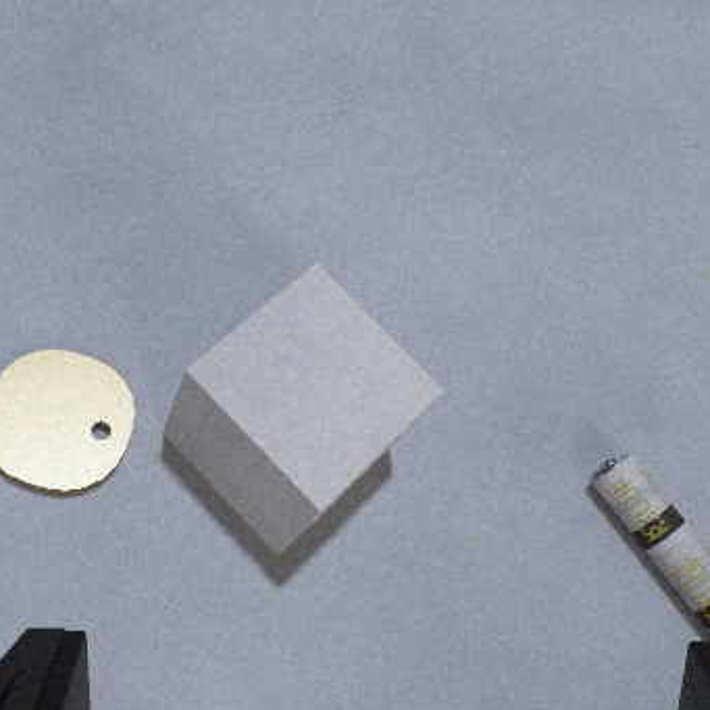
(1) Robot, is the battery at (x=679, y=552) under 7 cm from your finger tips?
Solution: no
(2) How far across, left or right, is the cube at (x=296, y=407) from the jaws in cm? Reply in plain English.
Solution: Best guess: 1.0 cm left.
(3) Looking at the image, is the key at (x=26, y=413) situated on the gripper's left or right? Reply in plain English.
Solution: The answer is left.
(4) Sideways distance, fingertips to pixel (x=150, y=521) in cm? Reply in plain English.
Solution: Approximately 3.8 cm left.
(5) i need the depth for the key at (x=26, y=413)
Give it in cm. Reply in plain English.
Solution: The camera is 20.9 cm from the key at (x=26, y=413).
(6) Moving forward 20 cm along where it's aimed, does the hand stay short of the cube at (x=296, y=407)?
Solution: no
